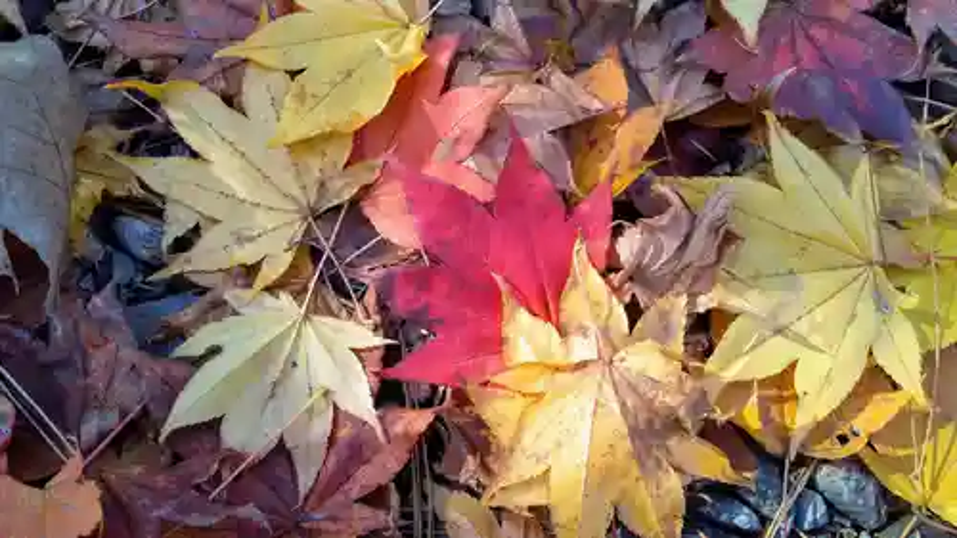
So how far away from us is the red maple leaf at column 483, row 255 in this picture, in centimetres? Tell me briefly.

Around 37.2 cm.

So how far away from us is the gray pebble at column 852, row 493 in this picture, in centimetres? Tell me briefly.

Around 40.2 cm.

So how far away from us is the yellow maple leaf at column 810, row 280 in this picture, in centimetres? Tell me briefly.

Around 37.1 cm.

So how far away from us is pixel column 797, row 159 in this picture, in centimetres? Tell me briefly.

Around 37.4 cm.

So how far away from us is pixel column 638, row 71 in this picture, in centimetres? Tell me briefly.

Around 39.7 cm.

